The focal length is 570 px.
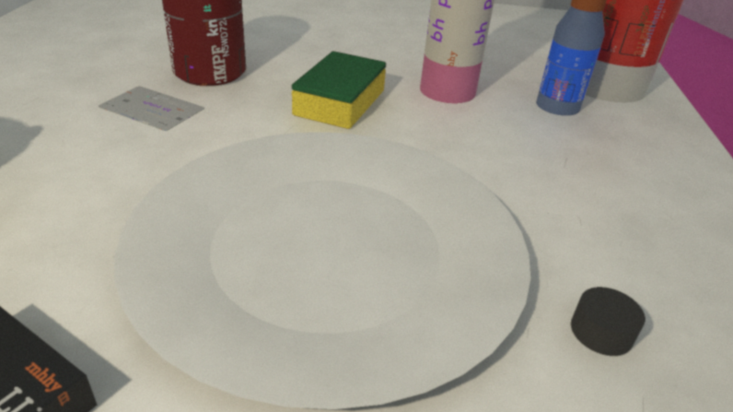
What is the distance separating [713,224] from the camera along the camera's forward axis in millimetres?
445

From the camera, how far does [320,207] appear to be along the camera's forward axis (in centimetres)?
42.3

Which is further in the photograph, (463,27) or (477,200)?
(463,27)

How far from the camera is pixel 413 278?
369mm

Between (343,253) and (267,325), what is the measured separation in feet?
0.260

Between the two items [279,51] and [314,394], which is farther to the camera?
[279,51]

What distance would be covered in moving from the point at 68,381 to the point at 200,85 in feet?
1.235

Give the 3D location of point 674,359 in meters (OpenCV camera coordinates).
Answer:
(0.179, 0.089, 0.336)

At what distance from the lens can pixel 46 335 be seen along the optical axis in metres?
0.317

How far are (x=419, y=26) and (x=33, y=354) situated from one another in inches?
24.72

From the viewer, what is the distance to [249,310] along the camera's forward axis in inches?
13.29

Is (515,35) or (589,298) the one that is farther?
(515,35)

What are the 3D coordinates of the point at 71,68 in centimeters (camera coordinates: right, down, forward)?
(-31.4, -14.6, 59.5)

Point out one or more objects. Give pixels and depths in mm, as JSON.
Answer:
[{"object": "jar", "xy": [204, 26], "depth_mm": 539}, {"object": "sponge", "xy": [338, 89], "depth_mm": 519}, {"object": "plate", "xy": [321, 270], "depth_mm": 369}, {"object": "cap", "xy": [607, 321], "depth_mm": 328}]

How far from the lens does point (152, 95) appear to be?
0.556m

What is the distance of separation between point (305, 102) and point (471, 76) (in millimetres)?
173

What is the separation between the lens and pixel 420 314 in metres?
0.341

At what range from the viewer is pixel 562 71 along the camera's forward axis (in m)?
0.554
